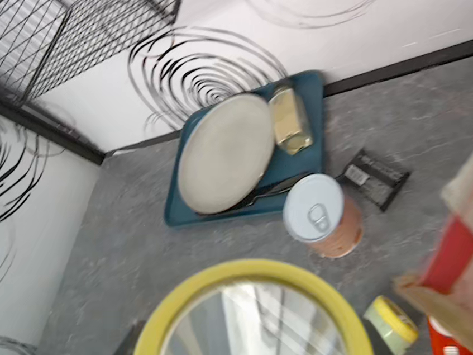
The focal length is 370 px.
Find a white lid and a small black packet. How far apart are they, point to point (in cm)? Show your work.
White lid: at (314, 207), depth ~ 42.8 cm
Small black packet: at (377, 177), depth ~ 45.0 cm
Difference across the image ~ 8.5 cm
Depth difference = 45.0 - 42.8 = 2.2 cm
Straight-line distance = sqrt(difference across the image**2 + depth difference**2) = sqrt(8.5**2 + 2.2**2) = 8.8 cm
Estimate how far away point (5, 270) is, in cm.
76.6
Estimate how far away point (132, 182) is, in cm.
79.2
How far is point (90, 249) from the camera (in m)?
0.77
